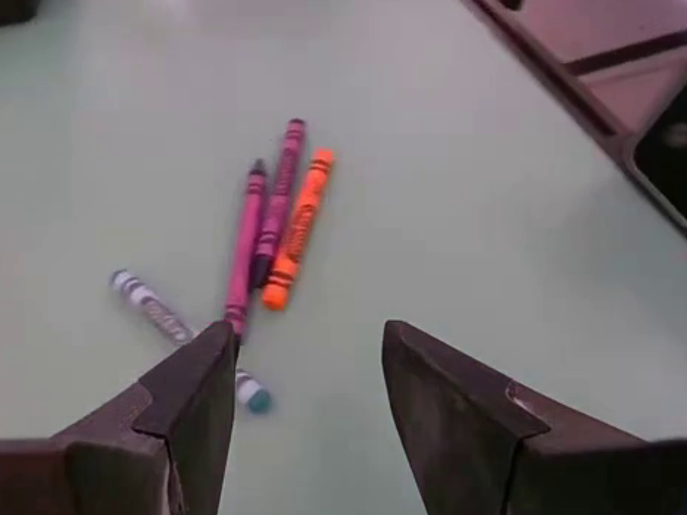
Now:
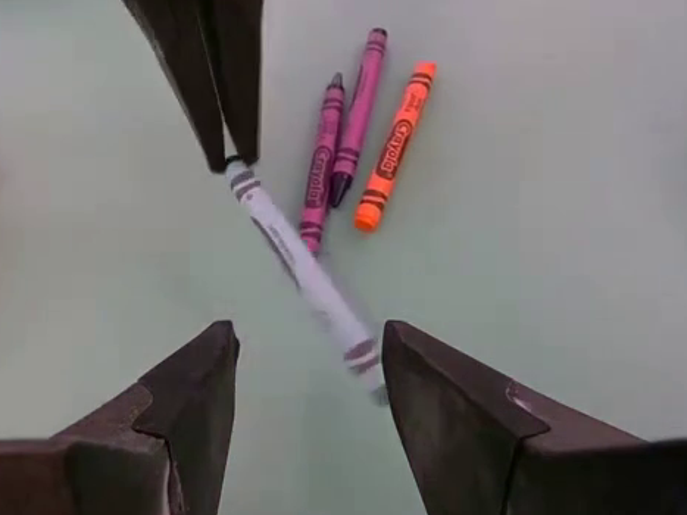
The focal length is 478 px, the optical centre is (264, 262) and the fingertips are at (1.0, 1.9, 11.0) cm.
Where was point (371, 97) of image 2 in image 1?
[290, 181]
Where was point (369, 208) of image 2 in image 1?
[277, 289]
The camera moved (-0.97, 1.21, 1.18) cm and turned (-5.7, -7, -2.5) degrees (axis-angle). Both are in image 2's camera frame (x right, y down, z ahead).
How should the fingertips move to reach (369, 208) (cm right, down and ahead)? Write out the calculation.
Match in image 1: (277, 289)
Lens distortion: small
With the camera's turn undone = (277, 289) rotated by (5.7, 7, 2.5) degrees = (336, 243)
Disparity in y = 243 - 208 = 35 px
Pixels from centre = 243 - 262 = -19 px
Depth = (focal length * move down - pixels from centre * move ahead) / disparity = (478 * 1.21 - (-19) * 1.18) / 35 = (578.38 - (-22.42)) / 35 = 600.8 / 35 = 17.2 cm
Right of the camera = (x - centre x) * depth / focal length = (369 - 264) * 17.2 / 478 = 3.8 cm
Down from the camera = (y - centre y) * depth / focal length = (208 - 262) * 17.2 / 478 = -1.9 cm
From the fingertips = (right, down, depth) - fingertips = (3.8, -1.9, 17.2) - (1.0, 1.9, 11.0) = (2.8, -3.8, 6.2) cm
Between the fingers? no
